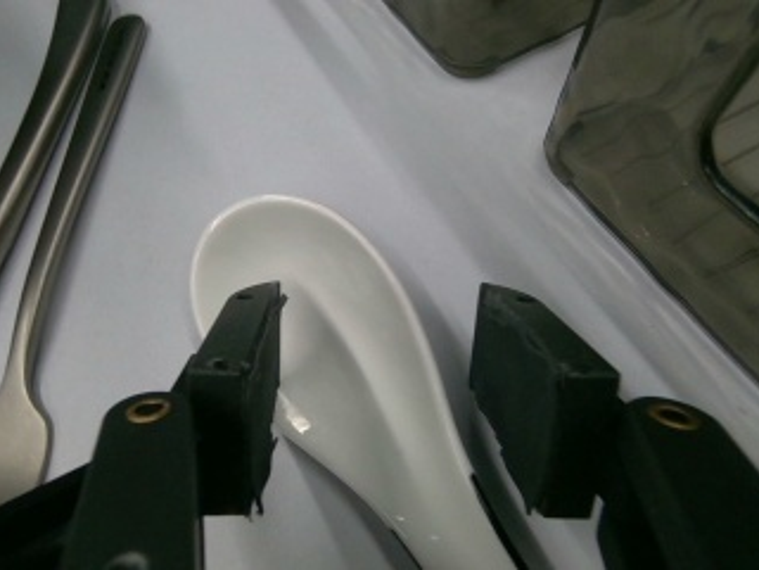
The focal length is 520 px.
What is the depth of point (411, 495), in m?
0.100
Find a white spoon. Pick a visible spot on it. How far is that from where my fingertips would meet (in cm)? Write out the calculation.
Where the fingertips would meet: at (367, 315), depth ≈ 11.2 cm
White spoon: at (347, 345), depth ≈ 11.6 cm
Ahead = object depth - fingertip depth = 11.6 - 11.2 = 0.4 cm
Right of the fingertips ≈ -0.4 cm
Down from the fingertips ≈ 0.7 cm
Total distance = √(ahead² + right² + down²) = √(0.4² + (-0.4)² + 0.7²) = 0.9 cm
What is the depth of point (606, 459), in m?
0.066
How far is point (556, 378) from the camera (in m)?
0.065
